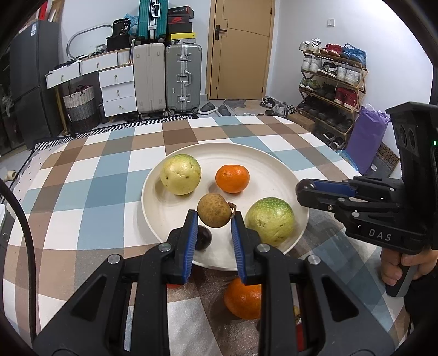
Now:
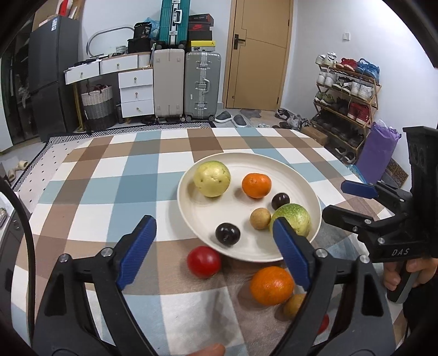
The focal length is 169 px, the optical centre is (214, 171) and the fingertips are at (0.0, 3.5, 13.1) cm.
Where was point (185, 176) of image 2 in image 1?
[152, 173]
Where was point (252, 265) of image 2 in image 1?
[227, 272]
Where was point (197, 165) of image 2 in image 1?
[165, 160]
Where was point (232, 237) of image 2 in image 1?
[202, 241]
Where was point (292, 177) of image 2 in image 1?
[274, 167]
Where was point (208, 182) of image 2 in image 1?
[173, 179]
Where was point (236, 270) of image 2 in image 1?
[210, 279]
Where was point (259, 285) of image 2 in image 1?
[234, 295]
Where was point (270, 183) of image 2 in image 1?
[248, 175]
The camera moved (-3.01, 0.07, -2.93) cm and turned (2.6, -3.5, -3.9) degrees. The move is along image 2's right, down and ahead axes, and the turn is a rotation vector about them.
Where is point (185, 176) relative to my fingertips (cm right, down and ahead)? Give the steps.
Same point in image 1: (152, 173)
Lens distortion: too large to triangulate
Depth ≈ 26.9 cm
Right of the camera = (x - centre x) × depth / focal length = (185 - 214) × 26.9 / 169 = -4.6 cm
Down from the camera = (y - centre y) × depth / focal length = (176 - 171) × 26.9 / 169 = 0.8 cm
From the fingertips = (right, down, depth) - fingertips = (-4.6, 0.8, 26.9) - (0.0, 3.5, 13.1) = (-4.6, -2.7, 13.8) cm
Would closing now pinch that exact spot? no
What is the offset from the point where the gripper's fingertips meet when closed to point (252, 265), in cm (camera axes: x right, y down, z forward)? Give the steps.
Same point in image 1: (227, 272)
Lens distortion: too large to triangulate
Depth ≈ 18.5 cm
Right of the camera ≈ 4.8 cm
Down from the camera ≈ 11.9 cm
From the fingertips = (right, down, depth) - fingertips = (4.8, 11.9, 18.5) - (0.0, 3.5, 13.1) = (4.8, 8.4, 5.4) cm
Would closing now pinch that exact spot? no
